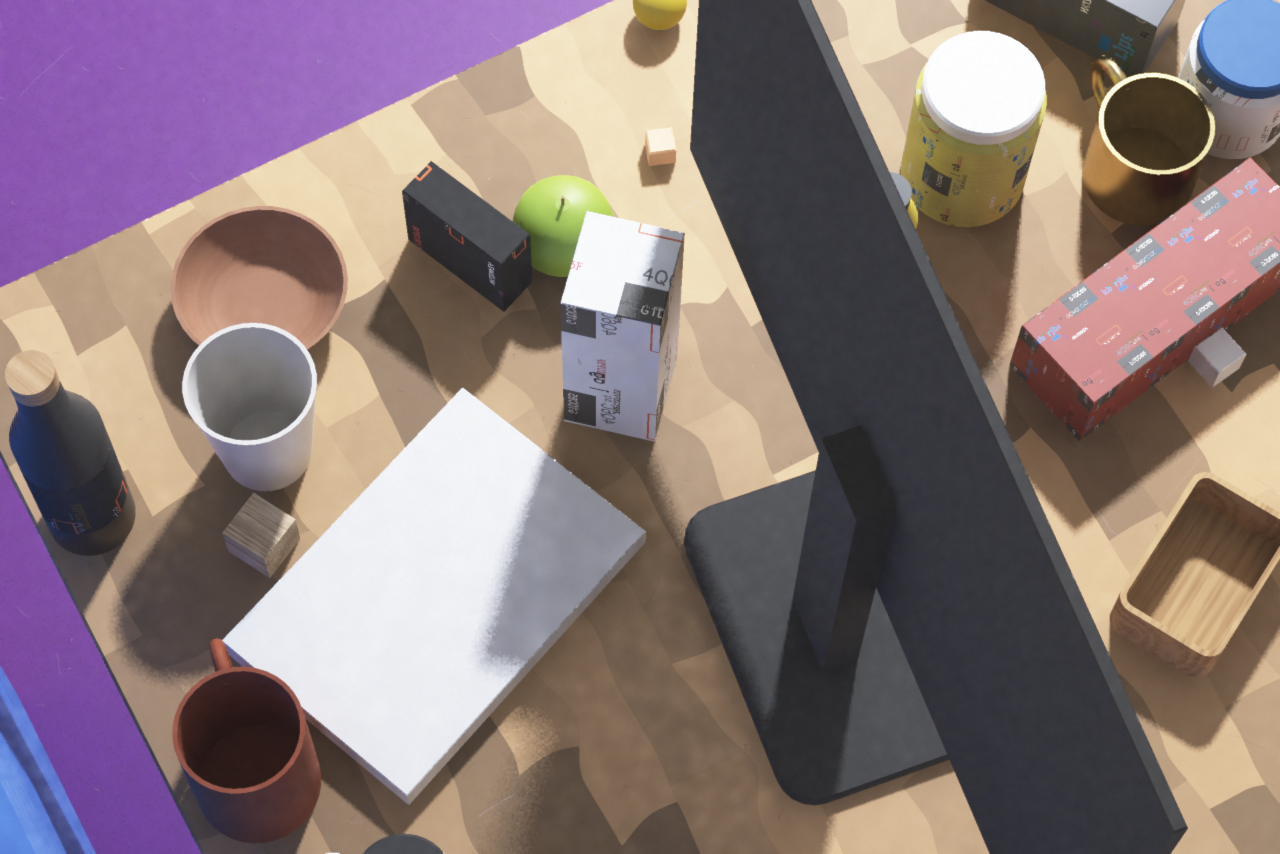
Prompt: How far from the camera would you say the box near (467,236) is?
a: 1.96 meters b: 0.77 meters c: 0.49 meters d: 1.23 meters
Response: a

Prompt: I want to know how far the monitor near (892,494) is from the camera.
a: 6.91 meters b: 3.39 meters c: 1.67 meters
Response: c

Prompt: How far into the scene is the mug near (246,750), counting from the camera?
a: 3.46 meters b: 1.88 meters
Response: b

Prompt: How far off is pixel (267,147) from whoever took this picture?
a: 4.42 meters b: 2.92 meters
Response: b

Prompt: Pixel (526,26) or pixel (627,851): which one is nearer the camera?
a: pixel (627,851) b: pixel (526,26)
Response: a

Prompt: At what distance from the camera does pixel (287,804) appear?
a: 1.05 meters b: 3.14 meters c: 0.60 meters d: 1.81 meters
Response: d

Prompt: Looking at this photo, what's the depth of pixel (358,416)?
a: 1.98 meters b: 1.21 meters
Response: a

